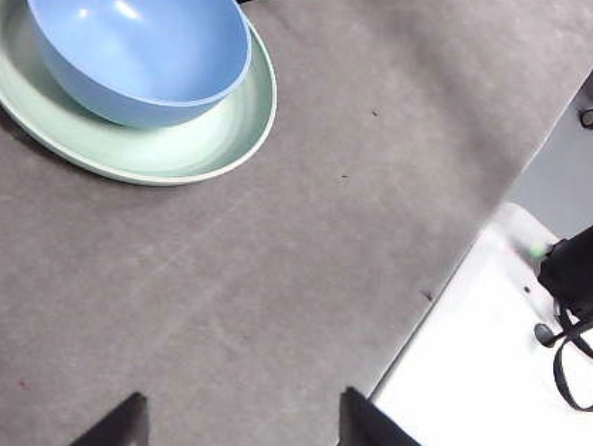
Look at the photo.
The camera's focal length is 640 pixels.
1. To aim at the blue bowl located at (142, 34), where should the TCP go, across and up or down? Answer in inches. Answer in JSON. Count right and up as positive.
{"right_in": -2.9, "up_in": 2.3}
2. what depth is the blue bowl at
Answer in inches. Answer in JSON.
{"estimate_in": 17.7}
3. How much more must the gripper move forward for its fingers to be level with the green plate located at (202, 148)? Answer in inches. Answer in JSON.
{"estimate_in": 12.7}
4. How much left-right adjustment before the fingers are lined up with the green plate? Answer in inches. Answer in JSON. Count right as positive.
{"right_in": -1.2}
